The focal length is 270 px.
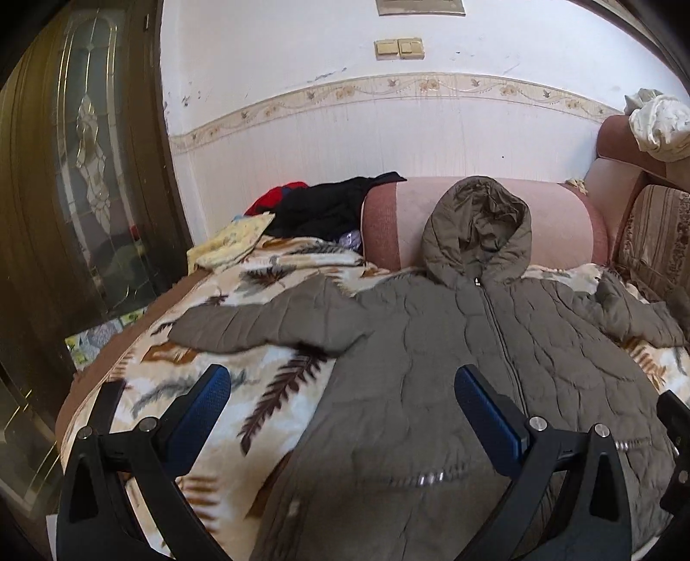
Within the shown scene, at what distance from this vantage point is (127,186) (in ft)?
2.445

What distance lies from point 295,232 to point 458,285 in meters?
0.508

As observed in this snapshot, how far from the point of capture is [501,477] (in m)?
0.174

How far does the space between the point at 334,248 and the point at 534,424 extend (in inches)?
27.35

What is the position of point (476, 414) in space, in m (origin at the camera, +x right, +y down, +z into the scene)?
(0.052, 0.049, 0.086)

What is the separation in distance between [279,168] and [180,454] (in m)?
1.058

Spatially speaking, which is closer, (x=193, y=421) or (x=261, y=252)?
(x=193, y=421)

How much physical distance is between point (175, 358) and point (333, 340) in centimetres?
32.2

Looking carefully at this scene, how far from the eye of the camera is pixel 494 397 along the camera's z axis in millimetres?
81

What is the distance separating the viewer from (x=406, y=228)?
0.670 m

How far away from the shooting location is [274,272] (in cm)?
68.1

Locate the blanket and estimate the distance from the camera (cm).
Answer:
(268, 375), 36.6 cm

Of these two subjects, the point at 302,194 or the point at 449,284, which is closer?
the point at 449,284

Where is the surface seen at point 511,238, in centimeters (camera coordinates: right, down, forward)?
(37.5, -11.2, 50.0)

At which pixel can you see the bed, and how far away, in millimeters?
(258, 276), 679 millimeters

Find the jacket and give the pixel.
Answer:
(453, 388)

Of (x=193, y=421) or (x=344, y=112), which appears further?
(x=344, y=112)

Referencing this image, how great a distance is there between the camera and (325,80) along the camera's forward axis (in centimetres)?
74.6

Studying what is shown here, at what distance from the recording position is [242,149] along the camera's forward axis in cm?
94.1

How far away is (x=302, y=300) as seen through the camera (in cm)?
45.1
